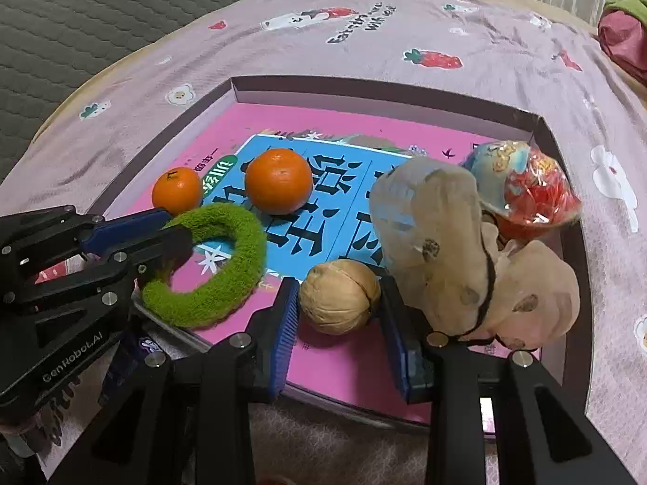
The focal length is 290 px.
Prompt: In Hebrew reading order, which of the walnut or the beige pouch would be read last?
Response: The walnut

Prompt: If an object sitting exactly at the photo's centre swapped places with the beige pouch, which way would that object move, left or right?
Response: Right

